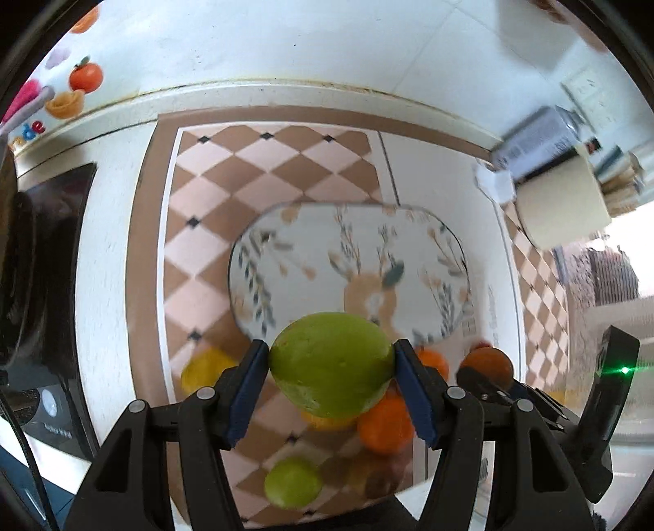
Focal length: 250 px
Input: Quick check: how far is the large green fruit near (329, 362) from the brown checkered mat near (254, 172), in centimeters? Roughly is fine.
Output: I get 25 cm.
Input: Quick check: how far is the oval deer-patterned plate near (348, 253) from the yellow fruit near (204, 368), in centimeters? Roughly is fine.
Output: I get 18 cm.
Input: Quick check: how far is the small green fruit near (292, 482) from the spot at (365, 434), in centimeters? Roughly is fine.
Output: I get 9 cm.
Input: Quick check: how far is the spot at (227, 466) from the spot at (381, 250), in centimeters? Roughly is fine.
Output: I get 30 cm.
